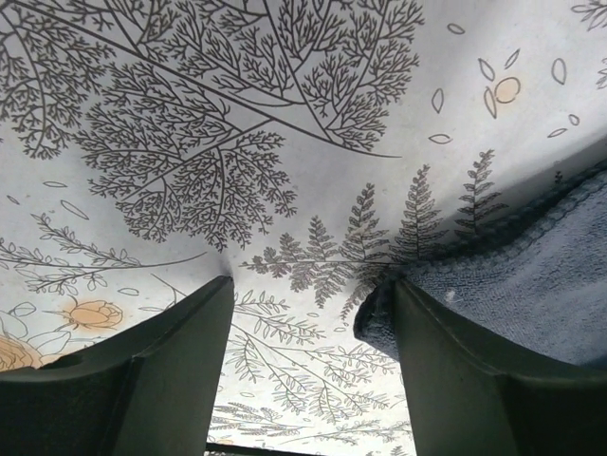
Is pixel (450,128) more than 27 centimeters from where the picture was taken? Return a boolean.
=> false
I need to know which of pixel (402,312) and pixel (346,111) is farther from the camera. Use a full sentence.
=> Comparing pixel (402,312) with pixel (346,111), the object at greater depth is pixel (402,312).
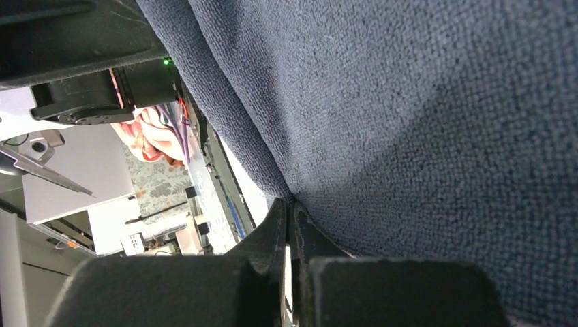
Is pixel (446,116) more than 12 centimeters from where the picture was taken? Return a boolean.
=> false
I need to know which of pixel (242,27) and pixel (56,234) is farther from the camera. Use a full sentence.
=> Comparing pixel (242,27) with pixel (56,234), the object at greater depth is pixel (56,234).
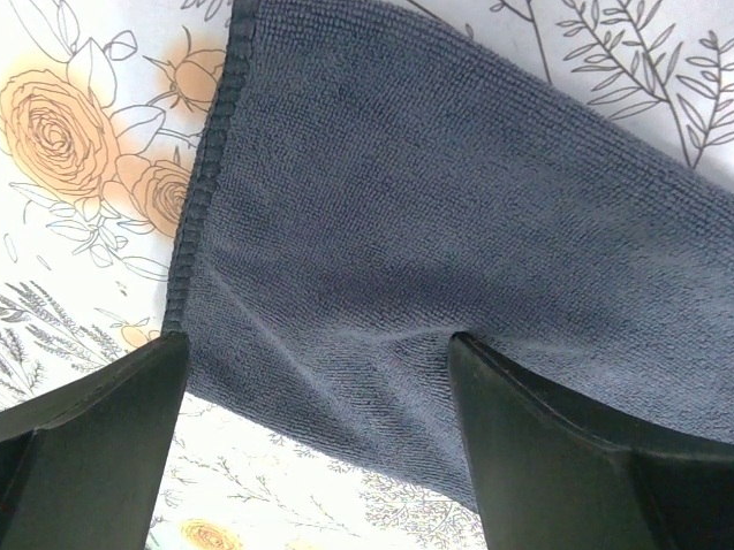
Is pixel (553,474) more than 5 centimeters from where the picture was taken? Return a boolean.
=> true
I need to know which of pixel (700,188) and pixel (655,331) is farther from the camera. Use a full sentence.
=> Comparing pixel (700,188) with pixel (655,331), the object at greater depth is pixel (655,331).
